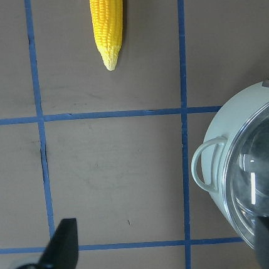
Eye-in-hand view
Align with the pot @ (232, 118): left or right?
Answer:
Right, as far as I can tell.
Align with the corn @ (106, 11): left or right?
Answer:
Left, as far as I can tell.
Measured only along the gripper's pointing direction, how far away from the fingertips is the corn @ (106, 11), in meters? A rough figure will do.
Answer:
0.28 m along the approach axis.
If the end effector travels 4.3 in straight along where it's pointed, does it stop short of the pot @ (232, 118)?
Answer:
yes
